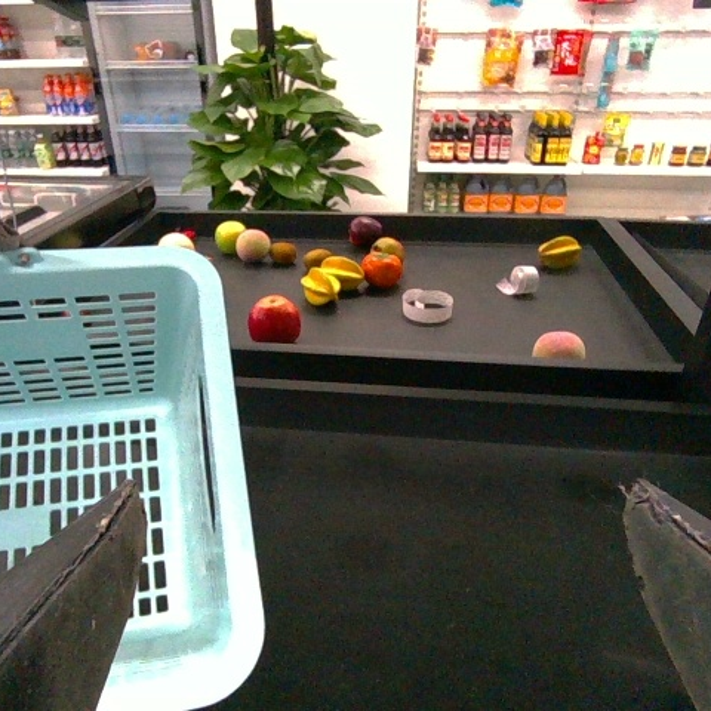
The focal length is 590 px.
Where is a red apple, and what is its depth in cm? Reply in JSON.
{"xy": [273, 317], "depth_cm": 103.4}
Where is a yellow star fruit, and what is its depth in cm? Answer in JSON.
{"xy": [323, 286], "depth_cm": 120.3}
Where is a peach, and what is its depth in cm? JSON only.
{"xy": [559, 345], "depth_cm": 95.1}
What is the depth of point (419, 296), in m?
1.189
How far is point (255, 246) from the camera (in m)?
1.385
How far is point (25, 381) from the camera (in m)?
0.478
